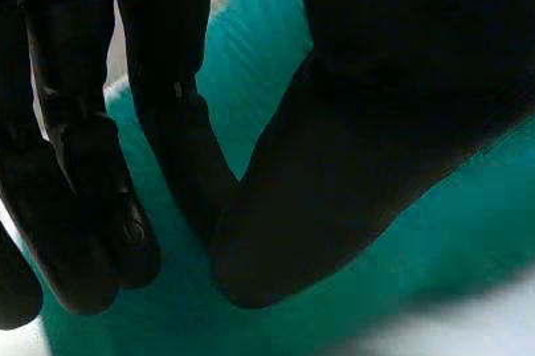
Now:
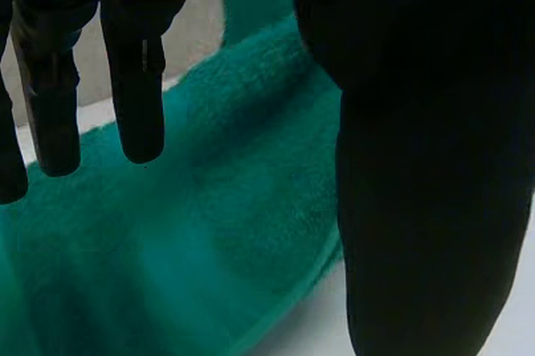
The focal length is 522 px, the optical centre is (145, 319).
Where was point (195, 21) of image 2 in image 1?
out of view
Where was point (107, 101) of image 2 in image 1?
hidden
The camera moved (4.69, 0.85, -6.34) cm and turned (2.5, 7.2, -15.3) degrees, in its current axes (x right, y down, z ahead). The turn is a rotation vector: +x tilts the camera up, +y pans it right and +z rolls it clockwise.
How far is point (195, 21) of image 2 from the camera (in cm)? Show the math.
In image 1: out of view, so can't triangulate
Depth ~ 79.9 cm
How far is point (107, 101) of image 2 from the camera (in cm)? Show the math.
In image 1: hidden, so can't triangulate
Depth ~ 74.8 cm
